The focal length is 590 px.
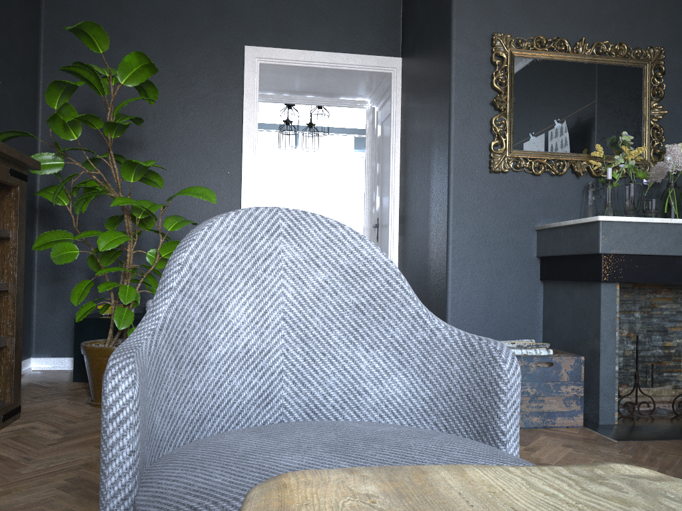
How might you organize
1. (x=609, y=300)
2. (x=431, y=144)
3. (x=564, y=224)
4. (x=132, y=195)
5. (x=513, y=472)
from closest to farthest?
(x=513, y=472), (x=609, y=300), (x=564, y=224), (x=431, y=144), (x=132, y=195)

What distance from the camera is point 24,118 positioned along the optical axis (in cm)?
374

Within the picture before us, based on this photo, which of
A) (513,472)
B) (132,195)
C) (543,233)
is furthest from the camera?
(132,195)

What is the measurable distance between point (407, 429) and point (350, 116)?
8.03 m

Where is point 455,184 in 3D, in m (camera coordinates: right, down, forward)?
(0.63, -0.44, 3.23)

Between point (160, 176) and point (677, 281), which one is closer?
point (677, 281)

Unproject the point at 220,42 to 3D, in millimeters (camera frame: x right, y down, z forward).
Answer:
(-849, -1575, 4172)

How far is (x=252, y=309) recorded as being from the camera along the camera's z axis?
3.55ft

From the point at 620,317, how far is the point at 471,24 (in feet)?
6.02

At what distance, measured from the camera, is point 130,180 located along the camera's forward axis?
3034 millimetres

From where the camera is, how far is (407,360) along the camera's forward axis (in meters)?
1.10

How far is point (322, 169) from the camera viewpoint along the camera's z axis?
8864 mm

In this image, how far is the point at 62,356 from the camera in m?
3.99

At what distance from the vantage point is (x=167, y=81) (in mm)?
4113

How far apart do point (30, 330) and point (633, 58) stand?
13.5ft

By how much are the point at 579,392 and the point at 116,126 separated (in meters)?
2.56

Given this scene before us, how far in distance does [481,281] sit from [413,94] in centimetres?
148

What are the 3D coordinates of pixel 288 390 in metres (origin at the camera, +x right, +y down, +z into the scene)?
(-0.10, 0.24, 1.10)

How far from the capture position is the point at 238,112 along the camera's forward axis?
13.7ft

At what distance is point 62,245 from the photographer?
9.76 feet

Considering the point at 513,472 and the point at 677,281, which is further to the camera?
the point at 677,281

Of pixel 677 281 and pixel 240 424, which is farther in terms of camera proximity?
pixel 677 281

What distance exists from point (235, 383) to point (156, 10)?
150 inches
